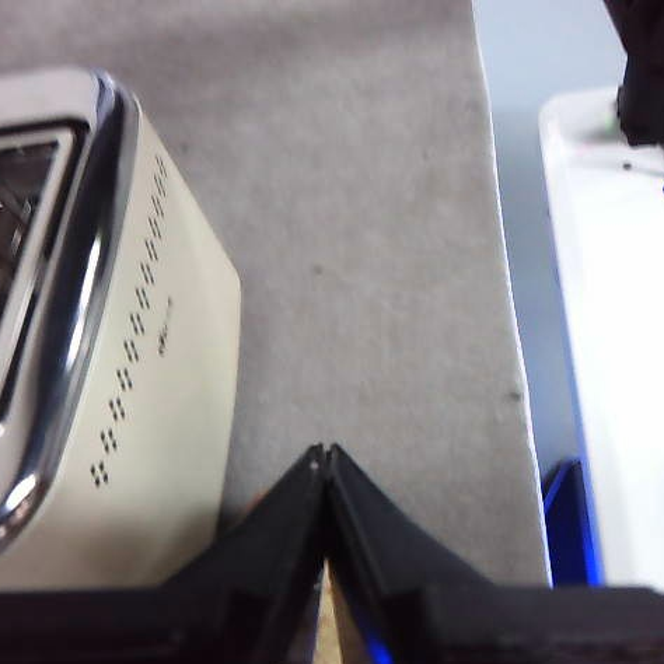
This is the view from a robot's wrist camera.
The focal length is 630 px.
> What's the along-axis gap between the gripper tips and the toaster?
5.4 inches.
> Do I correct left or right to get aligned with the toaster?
Left.
